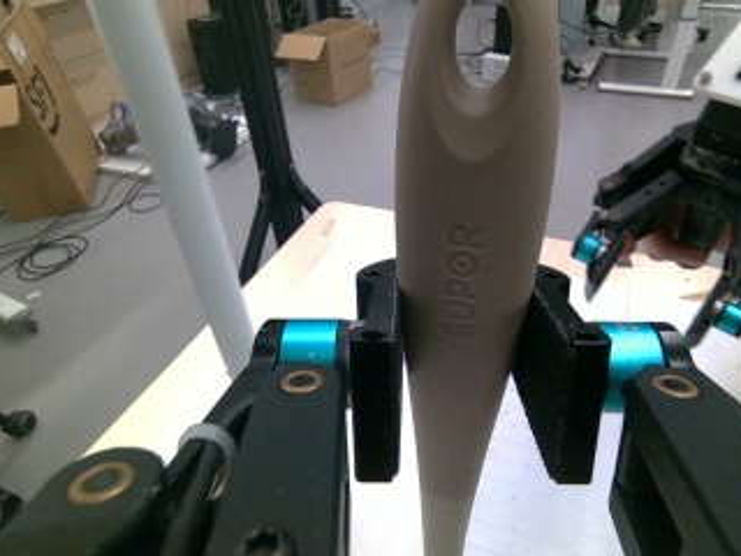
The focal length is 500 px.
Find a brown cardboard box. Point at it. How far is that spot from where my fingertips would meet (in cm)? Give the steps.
Where the fingertips would meet: pixel (453, 311), depth: about 11.4 cm
Brown cardboard box: pixel (325, 49), depth: about 263.6 cm
Ahead = object depth - fingertip depth = 263.6 - 11.4 = 252.2 cm
Right of the fingertips: about -45.7 cm
Down from the fingertips: about -120.8 cm
Total distance = sqrt(ahead^2 + right^2 + down^2) = sqrt(252.2^2 + (-45.7)^2 + (-120.8)^2) = 283.3 cm
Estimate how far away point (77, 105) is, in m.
2.167
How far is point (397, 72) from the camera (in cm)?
327.5
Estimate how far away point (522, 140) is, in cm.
7.2
